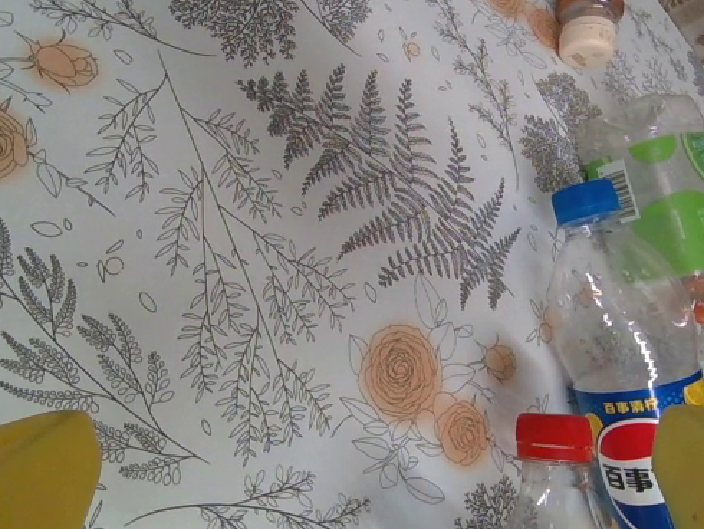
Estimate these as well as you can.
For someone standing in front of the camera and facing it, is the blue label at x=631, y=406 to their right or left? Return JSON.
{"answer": "left"}
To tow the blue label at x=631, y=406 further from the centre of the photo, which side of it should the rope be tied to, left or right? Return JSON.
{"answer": "right"}
